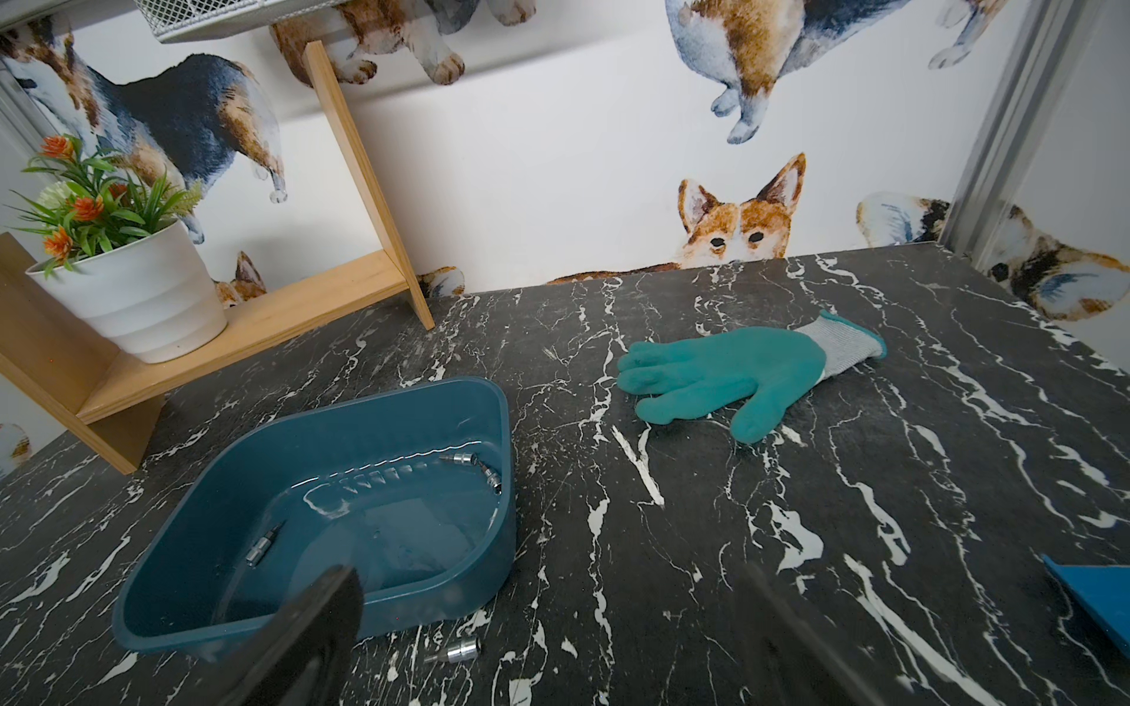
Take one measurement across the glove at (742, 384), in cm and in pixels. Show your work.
True size ≈ 18.8 cm
Endpoints: (637, 402), (852, 366)
Size in the image = √((852 - 637)² + (402 - 366)²) = 218 px
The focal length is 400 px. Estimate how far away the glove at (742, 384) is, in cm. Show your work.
Distance from the camera = focal length × true size / size in the image = 400 × 18.8 / 218 = 34.5 cm
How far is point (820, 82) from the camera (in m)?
0.435
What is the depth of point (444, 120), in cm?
51.1
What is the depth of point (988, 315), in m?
0.363
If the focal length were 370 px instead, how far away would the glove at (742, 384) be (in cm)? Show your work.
Distance from the camera = focal length × true size / size in the image = 370 × 18.8 / 218 = 31.9 cm
